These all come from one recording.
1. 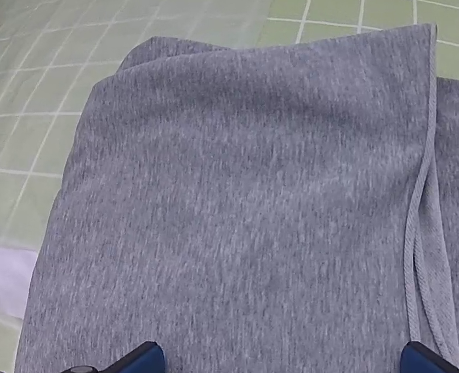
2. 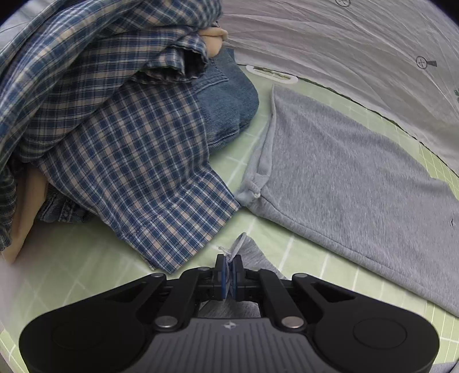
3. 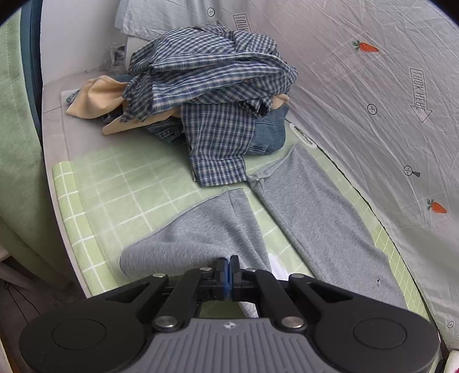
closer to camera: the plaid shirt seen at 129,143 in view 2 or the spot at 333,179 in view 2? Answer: the plaid shirt seen at 129,143 in view 2
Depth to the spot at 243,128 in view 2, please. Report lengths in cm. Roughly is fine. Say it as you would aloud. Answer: twenty-five centimetres
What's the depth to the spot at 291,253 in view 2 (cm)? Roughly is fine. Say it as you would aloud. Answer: nineteen centimetres
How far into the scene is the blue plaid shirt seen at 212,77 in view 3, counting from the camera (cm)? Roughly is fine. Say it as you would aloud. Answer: twenty-three centimetres
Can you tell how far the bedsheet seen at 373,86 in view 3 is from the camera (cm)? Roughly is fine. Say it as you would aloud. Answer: thirty-nine centimetres
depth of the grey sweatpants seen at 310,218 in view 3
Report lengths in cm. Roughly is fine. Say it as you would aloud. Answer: forty centimetres
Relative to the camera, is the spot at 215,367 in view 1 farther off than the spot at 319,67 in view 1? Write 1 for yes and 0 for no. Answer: 0
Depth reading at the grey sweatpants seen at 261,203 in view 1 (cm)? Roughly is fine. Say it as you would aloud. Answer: nineteen centimetres
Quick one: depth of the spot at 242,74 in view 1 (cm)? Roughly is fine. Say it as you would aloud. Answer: twenty centimetres
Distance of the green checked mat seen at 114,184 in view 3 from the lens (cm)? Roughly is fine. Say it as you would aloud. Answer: twenty-nine centimetres
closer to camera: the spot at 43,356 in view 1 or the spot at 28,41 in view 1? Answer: the spot at 43,356 in view 1
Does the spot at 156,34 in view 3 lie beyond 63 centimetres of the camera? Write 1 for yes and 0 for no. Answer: 0
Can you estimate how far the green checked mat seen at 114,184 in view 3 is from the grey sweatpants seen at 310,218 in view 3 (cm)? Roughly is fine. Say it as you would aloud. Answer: thirty-five centimetres
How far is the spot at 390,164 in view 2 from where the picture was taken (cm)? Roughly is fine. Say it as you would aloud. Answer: twenty-five centimetres
